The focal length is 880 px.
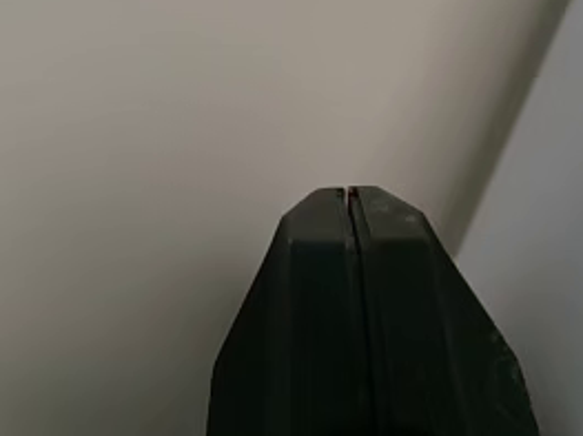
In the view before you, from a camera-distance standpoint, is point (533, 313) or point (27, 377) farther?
point (27, 377)

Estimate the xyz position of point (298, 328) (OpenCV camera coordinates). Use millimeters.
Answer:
(1, 11, 86)

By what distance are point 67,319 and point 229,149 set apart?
0.05m

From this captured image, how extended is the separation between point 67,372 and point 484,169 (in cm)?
9.2

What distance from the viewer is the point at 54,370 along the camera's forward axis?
16.4cm

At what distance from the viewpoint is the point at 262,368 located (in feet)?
0.28

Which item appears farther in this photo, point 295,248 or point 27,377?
point 27,377

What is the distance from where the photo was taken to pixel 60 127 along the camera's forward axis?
181 millimetres

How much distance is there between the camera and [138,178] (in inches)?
7.00

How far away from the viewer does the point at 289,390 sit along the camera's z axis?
79 mm

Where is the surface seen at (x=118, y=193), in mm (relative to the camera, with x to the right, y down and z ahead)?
(-35, -5, 176)

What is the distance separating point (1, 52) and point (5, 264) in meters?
0.05

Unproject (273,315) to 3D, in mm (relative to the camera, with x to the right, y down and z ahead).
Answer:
(-2, 10, 89)

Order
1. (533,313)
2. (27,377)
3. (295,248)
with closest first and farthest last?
(295,248), (533,313), (27,377)

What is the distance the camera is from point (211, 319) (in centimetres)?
16.8

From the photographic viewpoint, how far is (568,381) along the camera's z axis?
105mm

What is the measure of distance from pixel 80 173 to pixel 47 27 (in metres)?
0.04

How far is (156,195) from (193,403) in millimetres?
42

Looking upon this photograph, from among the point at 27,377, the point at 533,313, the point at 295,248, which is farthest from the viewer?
the point at 27,377

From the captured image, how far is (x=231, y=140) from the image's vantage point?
0.18 metres

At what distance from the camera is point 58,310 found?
0.551ft

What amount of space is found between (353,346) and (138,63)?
0.12m
